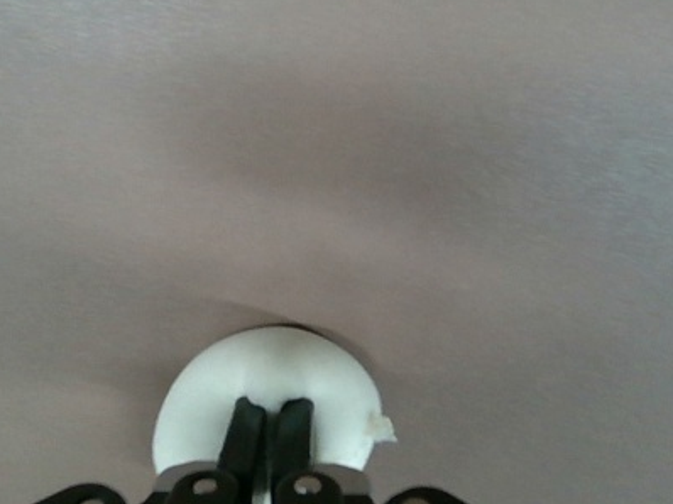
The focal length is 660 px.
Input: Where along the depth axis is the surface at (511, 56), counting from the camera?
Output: 16.3 cm
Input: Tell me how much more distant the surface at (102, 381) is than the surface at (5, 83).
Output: 2.5 cm
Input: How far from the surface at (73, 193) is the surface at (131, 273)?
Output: 2.5 cm
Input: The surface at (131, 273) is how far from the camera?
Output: 17.3 cm
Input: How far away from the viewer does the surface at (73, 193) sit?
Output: 16.5 cm
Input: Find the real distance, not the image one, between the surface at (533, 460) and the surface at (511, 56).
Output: 11.7 cm
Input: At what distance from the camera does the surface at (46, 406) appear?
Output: 18.2 cm
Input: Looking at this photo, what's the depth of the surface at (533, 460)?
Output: 19.8 cm
